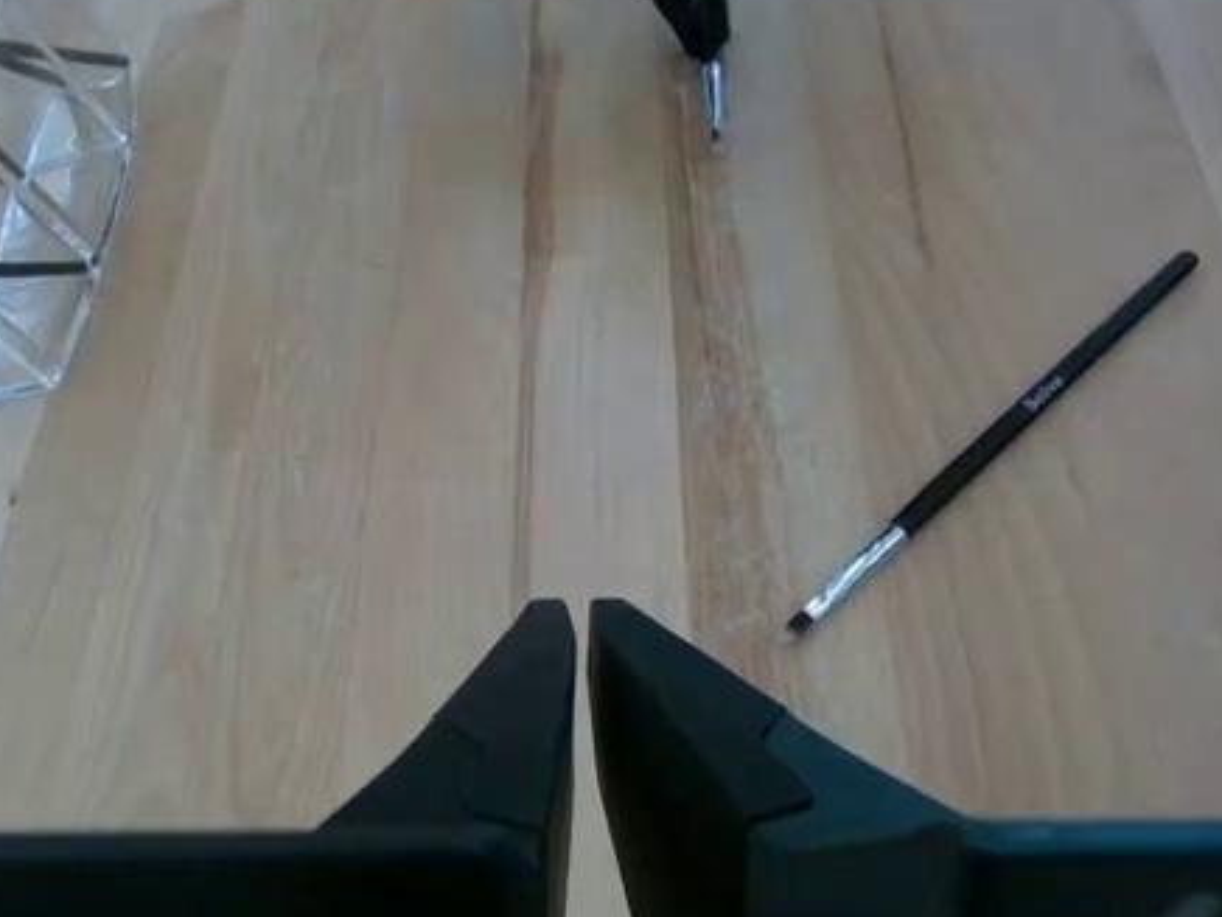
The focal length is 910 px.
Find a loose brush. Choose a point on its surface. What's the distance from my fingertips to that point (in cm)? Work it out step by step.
Where the fingertips would meet: pixel (565, 630), depth ≈ 11.0 cm
Loose brush: pixel (993, 441), depth ≈ 22.0 cm
Ahead = object depth - fingertip depth = 22.0 - 11.0 = 11.0 cm
Right of the fingertips ≈ 11.5 cm
Down from the fingertips ≈ -2.6 cm
Total distance = sqrt(ahead^2 + right^2 + down^2) = sqrt(11.0^2 + 11.5^2 + (-2.6)^2) = 16.1 cm
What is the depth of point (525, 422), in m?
0.267
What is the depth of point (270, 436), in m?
0.296
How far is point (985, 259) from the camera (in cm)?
24.4
